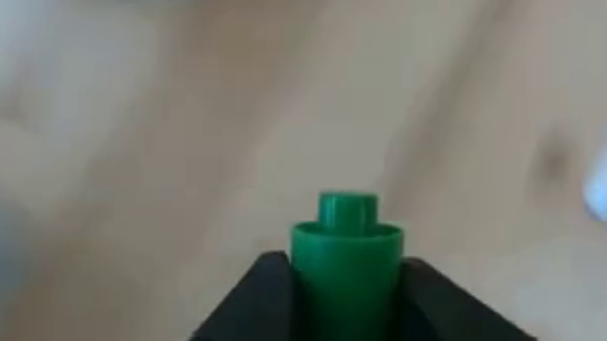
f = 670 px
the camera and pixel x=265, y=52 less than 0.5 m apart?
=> Yes
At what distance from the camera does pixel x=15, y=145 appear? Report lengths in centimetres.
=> 25.4 cm
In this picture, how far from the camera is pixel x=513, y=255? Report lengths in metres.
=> 0.222 m
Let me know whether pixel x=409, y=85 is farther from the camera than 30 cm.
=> No
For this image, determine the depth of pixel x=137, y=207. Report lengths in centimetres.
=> 24.2 cm
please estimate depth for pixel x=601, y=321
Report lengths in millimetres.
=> 214 mm
